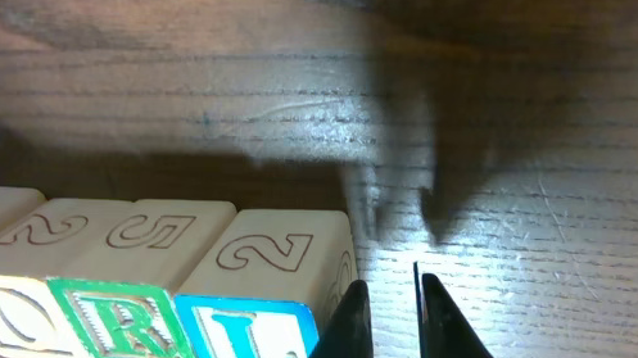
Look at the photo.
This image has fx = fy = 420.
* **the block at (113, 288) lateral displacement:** 5.5 centimetres to the left
